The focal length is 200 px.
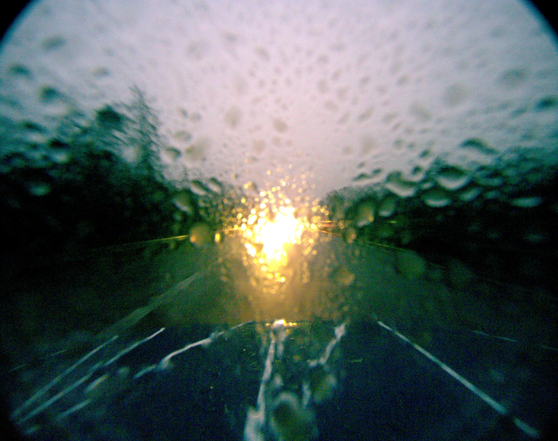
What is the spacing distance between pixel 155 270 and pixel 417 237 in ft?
37.5

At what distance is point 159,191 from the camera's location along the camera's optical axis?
32878 mm

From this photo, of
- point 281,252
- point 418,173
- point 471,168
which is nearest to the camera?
point 281,252

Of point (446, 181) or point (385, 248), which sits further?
point (446, 181)

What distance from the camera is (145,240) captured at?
16072 millimetres

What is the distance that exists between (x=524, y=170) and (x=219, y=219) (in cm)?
5339

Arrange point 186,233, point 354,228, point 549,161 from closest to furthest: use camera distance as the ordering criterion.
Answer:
point 354,228 < point 186,233 < point 549,161

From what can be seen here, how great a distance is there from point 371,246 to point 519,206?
102ft

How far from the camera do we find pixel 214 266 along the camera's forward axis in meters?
7.66

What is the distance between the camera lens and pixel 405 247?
381 inches

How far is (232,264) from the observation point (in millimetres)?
7883

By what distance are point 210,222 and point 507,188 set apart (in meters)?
42.8

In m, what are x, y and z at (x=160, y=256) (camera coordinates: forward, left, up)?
(10.20, 6.23, -1.78)

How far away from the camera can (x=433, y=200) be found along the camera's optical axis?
51.3 m

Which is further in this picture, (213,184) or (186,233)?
(213,184)

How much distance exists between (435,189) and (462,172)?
11.3 meters

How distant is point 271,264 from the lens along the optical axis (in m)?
6.27

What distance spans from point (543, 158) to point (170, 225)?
58574 mm

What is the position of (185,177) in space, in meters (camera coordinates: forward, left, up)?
(77.86, 37.72, 17.70)

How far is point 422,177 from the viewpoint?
57.9m

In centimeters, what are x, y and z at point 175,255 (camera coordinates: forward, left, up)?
(1076, 574, -177)

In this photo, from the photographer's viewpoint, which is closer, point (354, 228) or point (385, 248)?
point (385, 248)

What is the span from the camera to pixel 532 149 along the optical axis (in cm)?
5544
